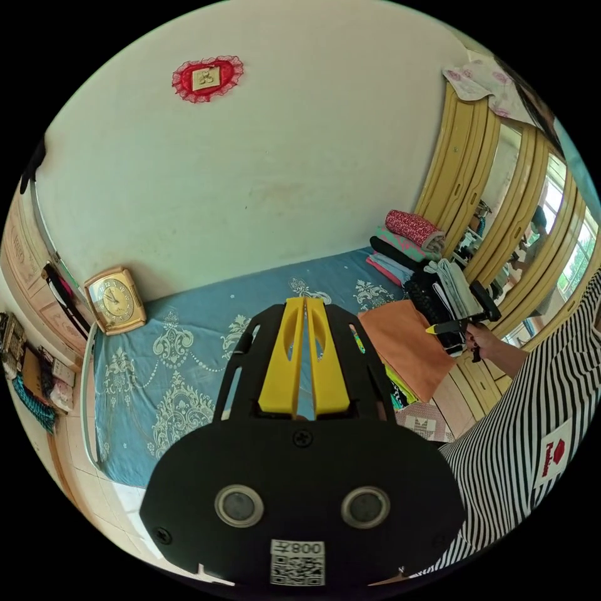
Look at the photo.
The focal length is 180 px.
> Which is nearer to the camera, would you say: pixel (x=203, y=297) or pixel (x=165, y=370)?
Pixel (x=165, y=370)
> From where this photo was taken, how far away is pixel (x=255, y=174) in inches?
About 27.5 in
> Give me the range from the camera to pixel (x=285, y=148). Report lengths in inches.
About 25.5 in
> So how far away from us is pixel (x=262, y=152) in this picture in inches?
About 24.6 in
